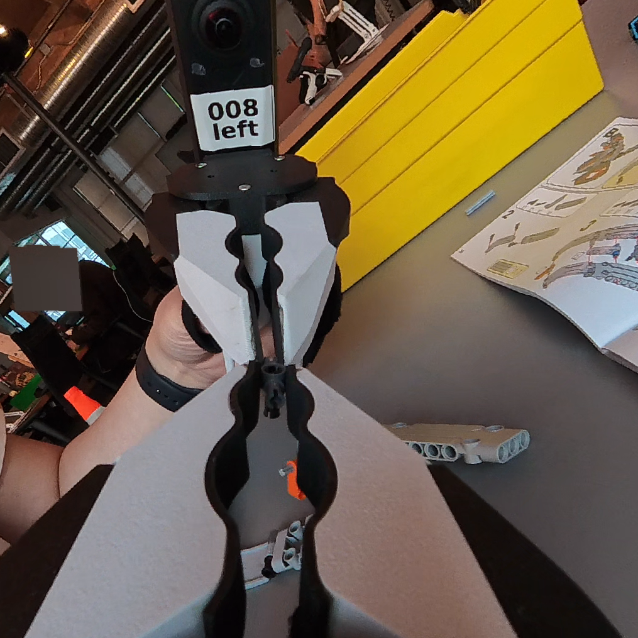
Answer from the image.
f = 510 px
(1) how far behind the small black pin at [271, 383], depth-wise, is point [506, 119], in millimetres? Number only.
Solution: 283
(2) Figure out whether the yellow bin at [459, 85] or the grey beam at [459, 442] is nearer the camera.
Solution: grey beam
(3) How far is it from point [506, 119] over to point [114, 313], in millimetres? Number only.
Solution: 3410
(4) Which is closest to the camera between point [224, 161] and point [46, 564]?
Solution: point [46, 564]
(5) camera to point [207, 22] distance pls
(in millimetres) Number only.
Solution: 231
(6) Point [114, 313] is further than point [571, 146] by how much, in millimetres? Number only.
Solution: 3064
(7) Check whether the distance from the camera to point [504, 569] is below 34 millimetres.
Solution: No
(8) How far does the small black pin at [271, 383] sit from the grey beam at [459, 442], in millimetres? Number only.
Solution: 95
